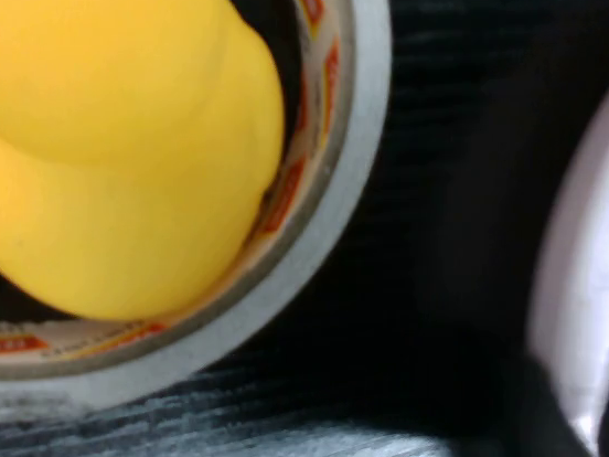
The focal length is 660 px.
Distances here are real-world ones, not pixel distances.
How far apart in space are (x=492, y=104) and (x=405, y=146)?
2.2cm

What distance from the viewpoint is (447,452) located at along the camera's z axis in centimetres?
14.5

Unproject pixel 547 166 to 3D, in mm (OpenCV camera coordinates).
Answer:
(55, -14, 151)

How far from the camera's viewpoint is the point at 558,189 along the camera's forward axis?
15.2 cm

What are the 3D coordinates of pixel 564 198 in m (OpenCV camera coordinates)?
(0.058, -0.007, 0.149)

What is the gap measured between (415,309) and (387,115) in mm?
42

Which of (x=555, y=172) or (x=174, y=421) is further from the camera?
(x=555, y=172)

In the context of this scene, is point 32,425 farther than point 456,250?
No

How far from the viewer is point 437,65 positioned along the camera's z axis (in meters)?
0.14

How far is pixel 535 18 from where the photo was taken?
0.466 feet

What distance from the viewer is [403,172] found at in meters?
0.14

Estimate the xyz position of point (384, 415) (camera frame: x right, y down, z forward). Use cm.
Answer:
(1.7, 3.9, 13.9)

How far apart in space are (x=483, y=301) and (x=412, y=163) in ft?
0.12

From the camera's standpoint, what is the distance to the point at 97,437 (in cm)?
12.1

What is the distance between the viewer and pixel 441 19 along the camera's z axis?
0.444 ft

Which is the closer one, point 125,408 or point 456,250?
point 125,408

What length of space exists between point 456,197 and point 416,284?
21 mm

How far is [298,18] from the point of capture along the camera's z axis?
0.12 meters

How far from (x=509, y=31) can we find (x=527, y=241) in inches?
1.81

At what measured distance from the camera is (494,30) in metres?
0.14
